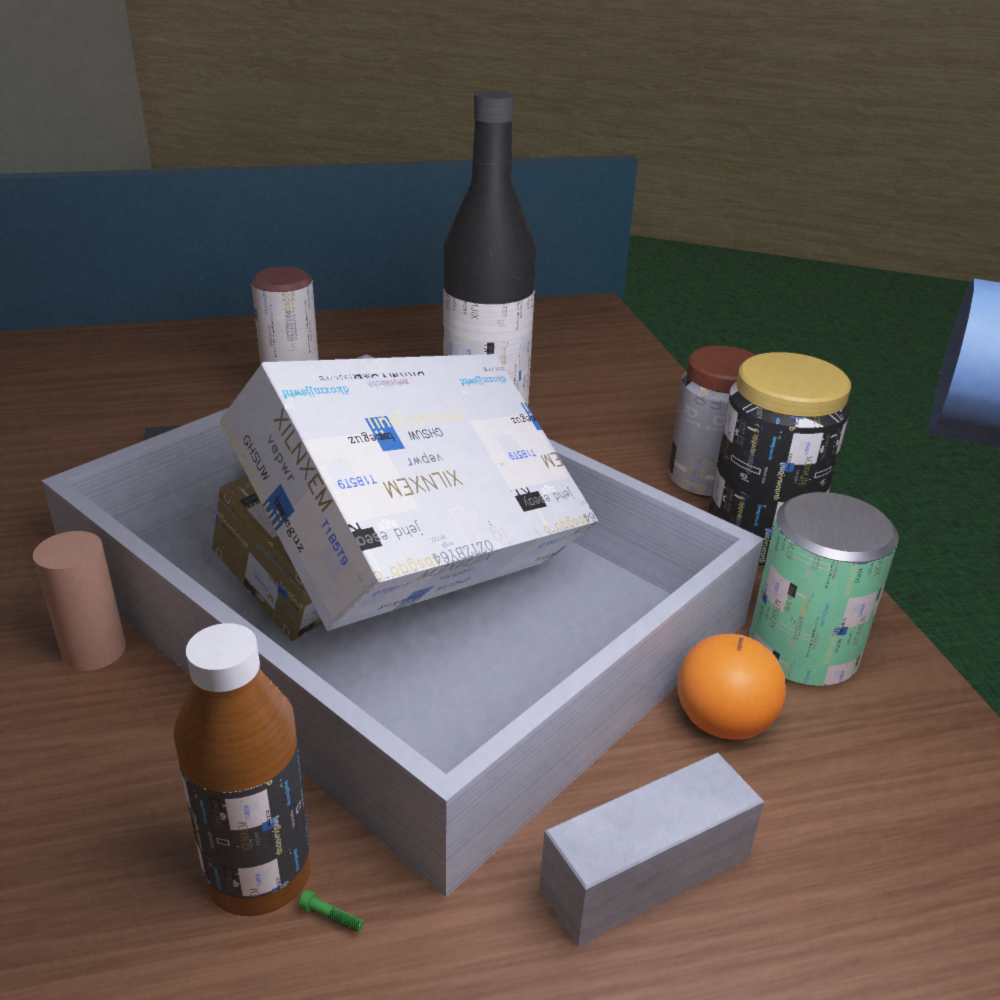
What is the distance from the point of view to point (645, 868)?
1.551 feet

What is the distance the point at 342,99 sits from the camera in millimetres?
3532

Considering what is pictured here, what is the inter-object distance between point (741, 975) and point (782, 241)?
313.6cm

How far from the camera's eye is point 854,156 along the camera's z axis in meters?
3.076

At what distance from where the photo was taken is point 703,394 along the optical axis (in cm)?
77.6

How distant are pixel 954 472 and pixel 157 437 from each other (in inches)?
74.35

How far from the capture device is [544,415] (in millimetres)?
941

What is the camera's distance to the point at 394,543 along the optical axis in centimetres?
53.4

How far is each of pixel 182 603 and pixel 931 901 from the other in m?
0.452

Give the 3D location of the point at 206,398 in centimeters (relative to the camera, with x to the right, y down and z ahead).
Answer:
(-28.7, -9.9, 94.7)

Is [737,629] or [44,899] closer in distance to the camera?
[44,899]

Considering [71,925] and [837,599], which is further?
[837,599]

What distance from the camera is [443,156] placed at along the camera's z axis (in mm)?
3518

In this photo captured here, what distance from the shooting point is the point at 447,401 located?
639 millimetres

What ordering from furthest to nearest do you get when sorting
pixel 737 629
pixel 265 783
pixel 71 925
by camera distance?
pixel 737 629
pixel 71 925
pixel 265 783

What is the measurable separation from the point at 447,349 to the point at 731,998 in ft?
1.757

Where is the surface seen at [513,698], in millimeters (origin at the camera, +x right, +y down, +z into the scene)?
(9, 126, 618)
